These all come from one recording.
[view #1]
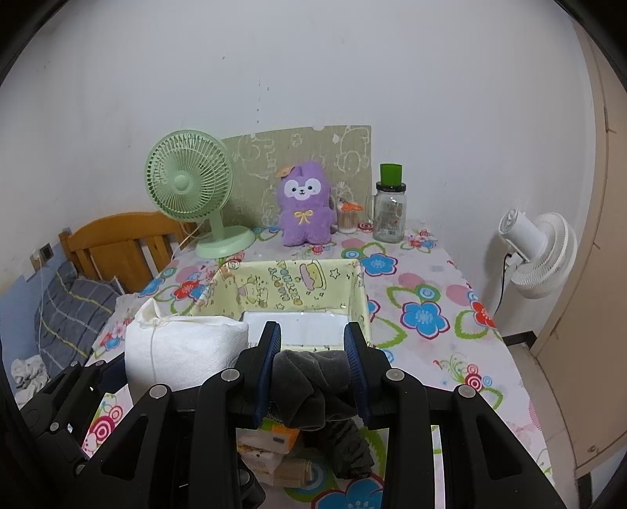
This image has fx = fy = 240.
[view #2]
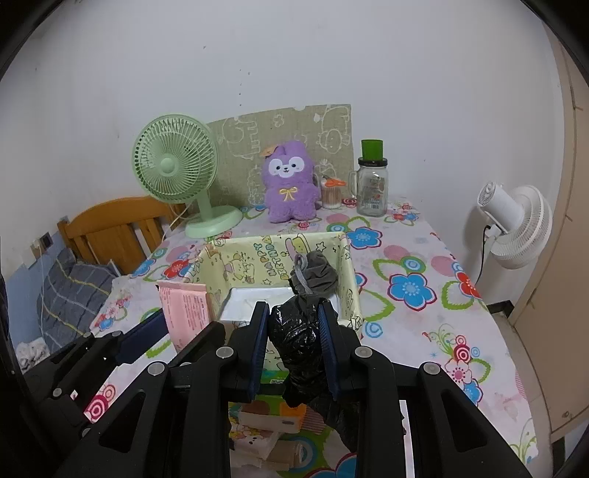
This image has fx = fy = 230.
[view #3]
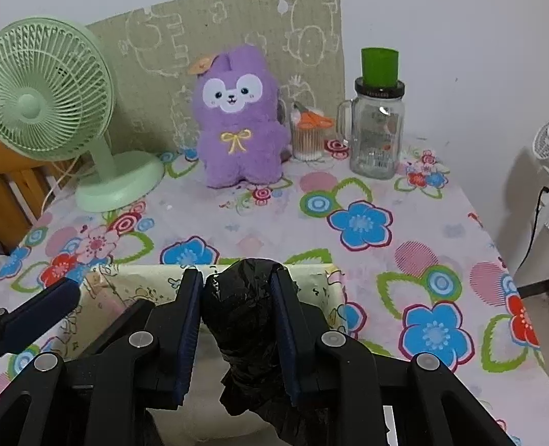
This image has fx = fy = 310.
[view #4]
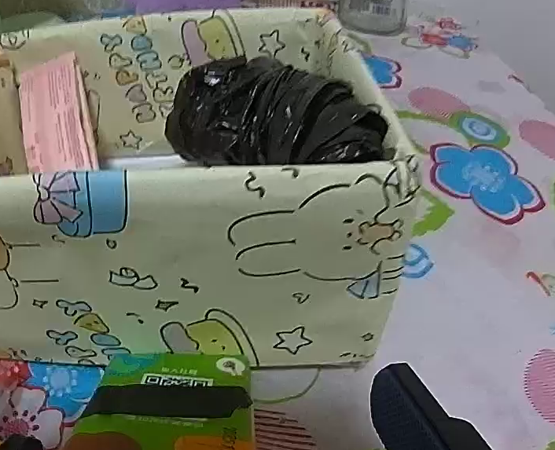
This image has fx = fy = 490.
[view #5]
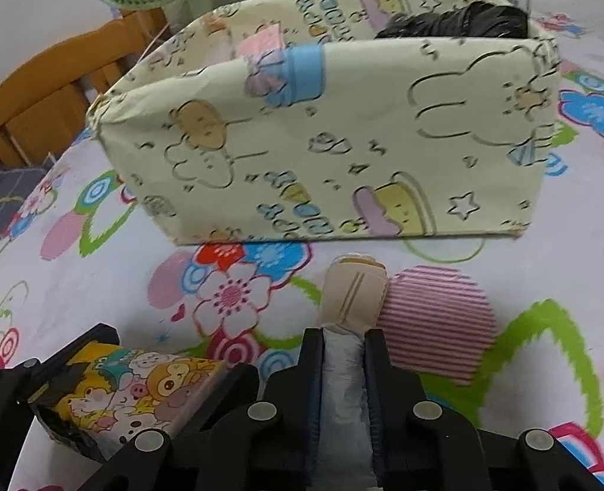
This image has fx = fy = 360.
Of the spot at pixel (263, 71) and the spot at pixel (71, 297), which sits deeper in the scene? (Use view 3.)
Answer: the spot at pixel (263, 71)
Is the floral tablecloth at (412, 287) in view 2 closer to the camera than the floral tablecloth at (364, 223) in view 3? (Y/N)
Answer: Y
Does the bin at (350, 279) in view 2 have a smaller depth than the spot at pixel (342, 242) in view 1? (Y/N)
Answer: Y
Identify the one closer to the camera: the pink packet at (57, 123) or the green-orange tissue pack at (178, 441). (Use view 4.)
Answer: the green-orange tissue pack
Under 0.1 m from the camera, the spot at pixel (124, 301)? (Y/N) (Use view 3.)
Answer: N
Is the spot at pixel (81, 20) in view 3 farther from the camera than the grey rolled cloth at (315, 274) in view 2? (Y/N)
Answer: Y
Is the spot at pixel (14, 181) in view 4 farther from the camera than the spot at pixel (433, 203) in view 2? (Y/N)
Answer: N
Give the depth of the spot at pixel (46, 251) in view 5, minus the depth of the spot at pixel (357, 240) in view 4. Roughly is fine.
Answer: 0.12 m
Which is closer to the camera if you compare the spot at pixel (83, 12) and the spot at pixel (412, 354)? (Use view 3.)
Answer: the spot at pixel (412, 354)
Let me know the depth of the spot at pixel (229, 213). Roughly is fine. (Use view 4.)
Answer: about 0.13 m
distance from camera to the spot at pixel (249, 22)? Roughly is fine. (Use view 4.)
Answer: about 0.24 m
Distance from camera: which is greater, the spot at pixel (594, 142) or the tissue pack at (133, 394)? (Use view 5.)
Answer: the spot at pixel (594, 142)
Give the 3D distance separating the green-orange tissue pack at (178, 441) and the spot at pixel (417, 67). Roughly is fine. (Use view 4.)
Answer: about 0.41 m
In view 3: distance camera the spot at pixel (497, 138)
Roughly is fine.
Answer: about 0.55 m
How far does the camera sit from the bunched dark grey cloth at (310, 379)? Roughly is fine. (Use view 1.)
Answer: about 0.10 m
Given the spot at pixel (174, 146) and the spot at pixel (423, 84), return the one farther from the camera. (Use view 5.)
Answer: the spot at pixel (174, 146)
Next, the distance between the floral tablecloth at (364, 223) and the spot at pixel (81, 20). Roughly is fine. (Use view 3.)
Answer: about 0.59 m
